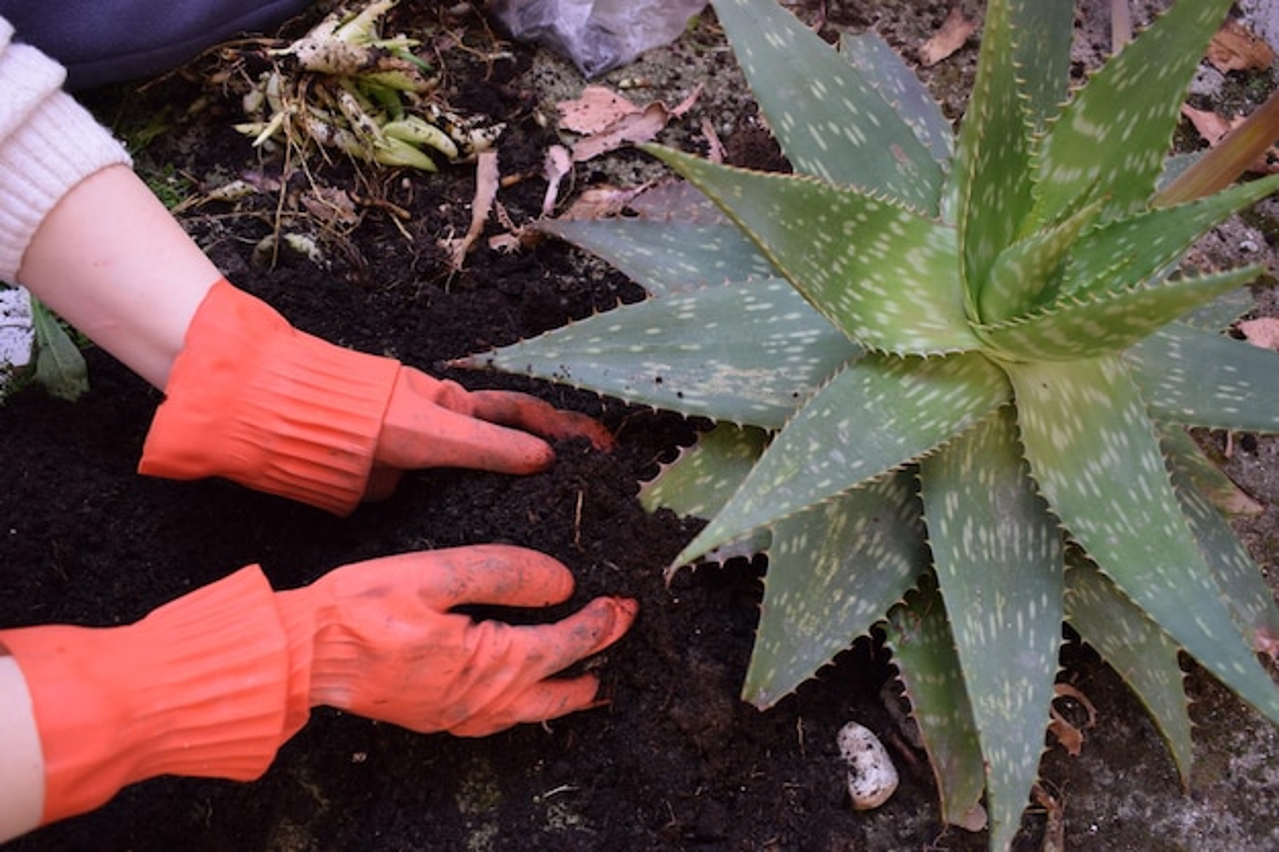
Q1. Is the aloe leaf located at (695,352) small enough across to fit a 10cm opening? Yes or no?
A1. yes

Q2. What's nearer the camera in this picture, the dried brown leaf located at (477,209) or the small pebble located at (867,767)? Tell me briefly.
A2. Pretty sure it's the small pebble.

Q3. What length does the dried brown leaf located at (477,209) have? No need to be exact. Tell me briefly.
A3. Approximately 7cm.

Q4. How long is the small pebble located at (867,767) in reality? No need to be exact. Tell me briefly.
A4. It's 4cm long.

